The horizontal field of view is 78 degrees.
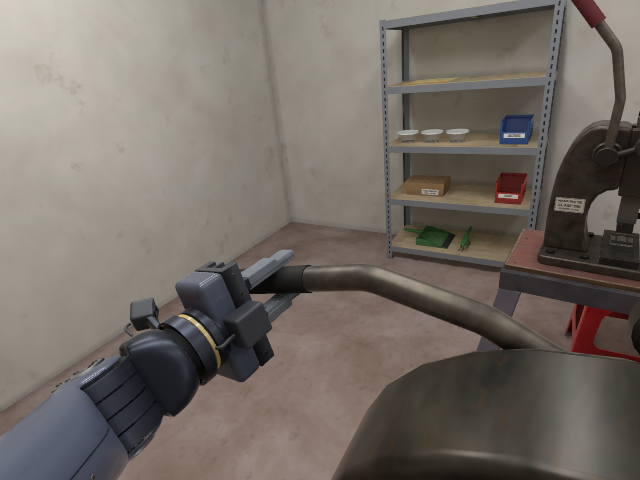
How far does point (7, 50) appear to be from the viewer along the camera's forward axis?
167.6 cm

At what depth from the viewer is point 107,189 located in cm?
212.8

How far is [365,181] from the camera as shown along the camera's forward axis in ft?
10.272

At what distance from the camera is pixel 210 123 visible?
2.691 meters

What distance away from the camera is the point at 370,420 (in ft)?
1.184

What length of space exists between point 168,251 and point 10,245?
86.1cm

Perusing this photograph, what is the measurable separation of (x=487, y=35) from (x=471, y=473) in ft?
8.686

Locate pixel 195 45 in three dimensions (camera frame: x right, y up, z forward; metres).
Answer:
(-0.787, 1.229, 2.503)

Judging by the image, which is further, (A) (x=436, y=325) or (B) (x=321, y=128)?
(B) (x=321, y=128)

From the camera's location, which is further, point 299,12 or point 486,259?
point 299,12

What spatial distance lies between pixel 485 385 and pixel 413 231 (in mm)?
2616

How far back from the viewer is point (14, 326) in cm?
183.0

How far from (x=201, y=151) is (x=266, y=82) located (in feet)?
2.926

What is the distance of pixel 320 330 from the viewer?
2145mm

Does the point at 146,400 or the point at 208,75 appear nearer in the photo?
the point at 146,400

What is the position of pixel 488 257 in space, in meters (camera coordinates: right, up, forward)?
(1.059, -0.110, 2.491)

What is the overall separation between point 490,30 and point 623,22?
637 millimetres

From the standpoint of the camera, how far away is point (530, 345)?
0.328 m

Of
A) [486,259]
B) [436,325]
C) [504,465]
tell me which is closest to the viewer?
[504,465]

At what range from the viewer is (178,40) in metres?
2.391

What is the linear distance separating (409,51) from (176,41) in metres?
1.462

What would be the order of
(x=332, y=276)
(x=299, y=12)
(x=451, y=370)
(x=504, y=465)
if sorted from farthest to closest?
(x=299, y=12) → (x=332, y=276) → (x=451, y=370) → (x=504, y=465)

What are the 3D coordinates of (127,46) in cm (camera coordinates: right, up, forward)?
(-103.2, 103.7, 212.3)
